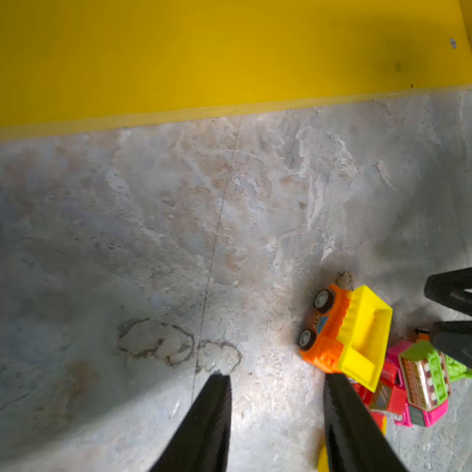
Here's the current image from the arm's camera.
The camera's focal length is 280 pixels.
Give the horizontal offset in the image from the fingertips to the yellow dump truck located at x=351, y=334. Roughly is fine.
4 centimeters right.
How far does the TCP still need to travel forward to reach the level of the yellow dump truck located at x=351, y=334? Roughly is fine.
Roughly 4 centimeters.
